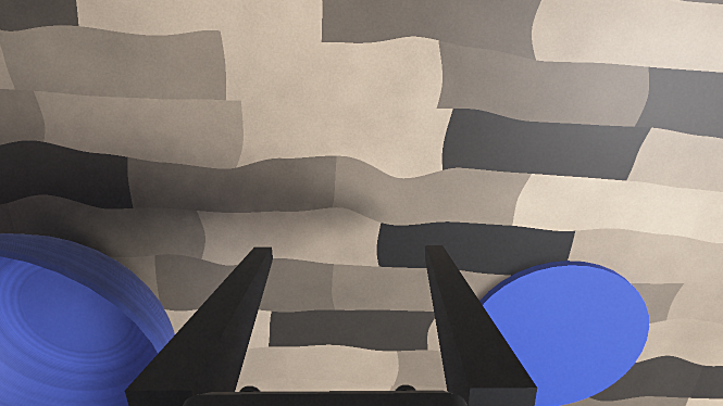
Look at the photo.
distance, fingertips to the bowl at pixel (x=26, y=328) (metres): 0.18
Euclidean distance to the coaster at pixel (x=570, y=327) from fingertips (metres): 0.14
